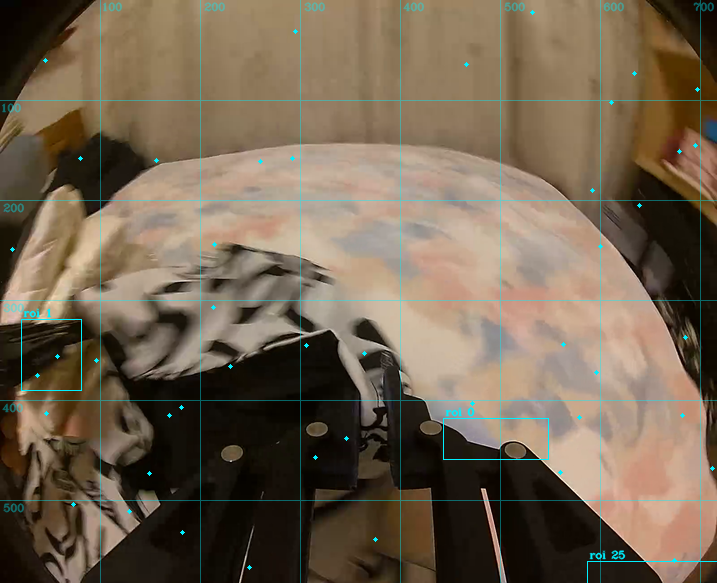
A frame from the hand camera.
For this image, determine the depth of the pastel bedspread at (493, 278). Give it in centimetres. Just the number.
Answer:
33.5
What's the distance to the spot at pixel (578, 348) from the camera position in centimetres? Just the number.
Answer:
26.0
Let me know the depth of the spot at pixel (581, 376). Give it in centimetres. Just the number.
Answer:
23.5
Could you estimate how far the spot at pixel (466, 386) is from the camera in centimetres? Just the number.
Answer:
23.9
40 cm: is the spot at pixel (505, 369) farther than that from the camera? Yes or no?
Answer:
no
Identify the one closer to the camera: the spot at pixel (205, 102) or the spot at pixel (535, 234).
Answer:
spot at pixel (535, 234)
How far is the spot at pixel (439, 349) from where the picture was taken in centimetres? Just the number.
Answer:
26.6
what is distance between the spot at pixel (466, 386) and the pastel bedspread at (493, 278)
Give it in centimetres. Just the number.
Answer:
16.5
